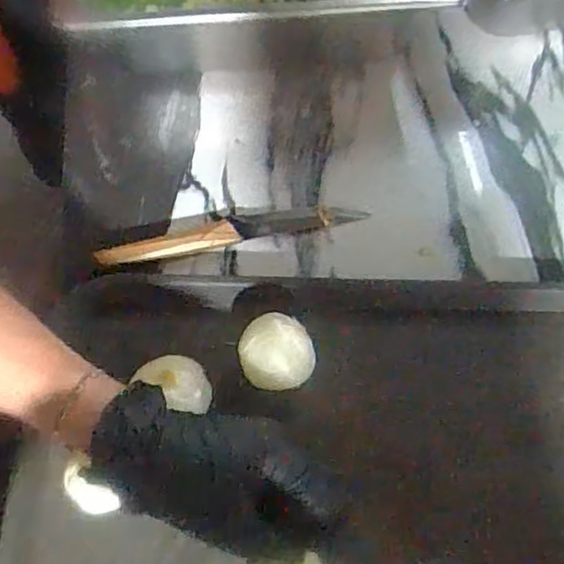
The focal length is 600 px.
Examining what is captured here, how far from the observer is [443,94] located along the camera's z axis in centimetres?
54.8

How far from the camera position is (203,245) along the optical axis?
0.470 meters

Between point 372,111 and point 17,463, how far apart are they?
0.403 metres

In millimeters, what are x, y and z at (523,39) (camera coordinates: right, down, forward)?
(230, -231, 572)

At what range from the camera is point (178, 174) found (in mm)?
508

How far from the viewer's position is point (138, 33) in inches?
21.53

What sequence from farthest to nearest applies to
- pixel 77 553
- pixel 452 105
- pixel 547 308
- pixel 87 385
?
pixel 452 105
pixel 547 308
pixel 77 553
pixel 87 385

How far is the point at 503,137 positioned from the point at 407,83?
3.92 inches

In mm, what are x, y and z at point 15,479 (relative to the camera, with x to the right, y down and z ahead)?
(-157, 116, 354)

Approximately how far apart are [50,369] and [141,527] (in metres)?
0.149

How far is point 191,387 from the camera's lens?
402mm

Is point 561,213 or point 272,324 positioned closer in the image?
point 272,324

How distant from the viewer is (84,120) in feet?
1.717

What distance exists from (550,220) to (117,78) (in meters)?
0.399

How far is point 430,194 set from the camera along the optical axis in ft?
1.668

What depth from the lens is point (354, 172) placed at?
0.518m

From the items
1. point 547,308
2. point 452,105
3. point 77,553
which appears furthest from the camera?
point 452,105

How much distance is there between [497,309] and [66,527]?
347mm

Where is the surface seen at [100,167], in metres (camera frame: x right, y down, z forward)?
(-0.153, -0.096, 0.505)

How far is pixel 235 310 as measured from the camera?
0.452 m

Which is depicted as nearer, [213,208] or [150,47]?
[213,208]

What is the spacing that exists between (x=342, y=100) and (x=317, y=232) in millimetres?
141

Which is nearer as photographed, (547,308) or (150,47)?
(547,308)
